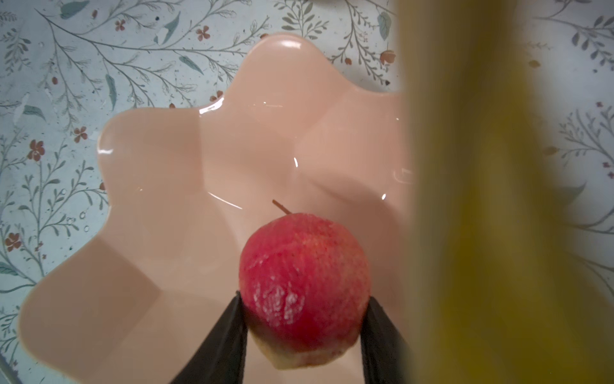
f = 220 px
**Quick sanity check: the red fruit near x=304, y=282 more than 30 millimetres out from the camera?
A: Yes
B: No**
A

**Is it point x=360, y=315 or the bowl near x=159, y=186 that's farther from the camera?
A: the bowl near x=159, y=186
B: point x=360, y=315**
A

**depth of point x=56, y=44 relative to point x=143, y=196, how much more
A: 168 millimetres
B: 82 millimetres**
B

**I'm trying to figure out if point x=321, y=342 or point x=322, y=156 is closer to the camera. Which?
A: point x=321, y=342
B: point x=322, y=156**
A

